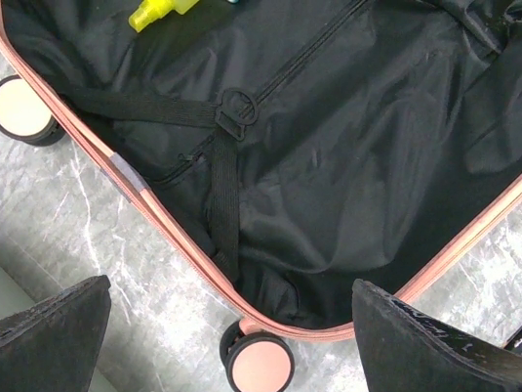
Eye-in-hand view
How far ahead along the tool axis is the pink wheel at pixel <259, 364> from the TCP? Along the gripper's pointing direction, the pink wheel at pixel <259, 364> lies ahead of the fingertips by 5 centimeters.
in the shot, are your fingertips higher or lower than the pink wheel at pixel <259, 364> The fingertips are higher in the shot.
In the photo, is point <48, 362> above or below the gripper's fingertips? In the photo, point <48, 362> is below the gripper's fingertips.
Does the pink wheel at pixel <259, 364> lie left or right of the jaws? To line up with the pink wheel at pixel <259, 364>, the gripper must shift right.
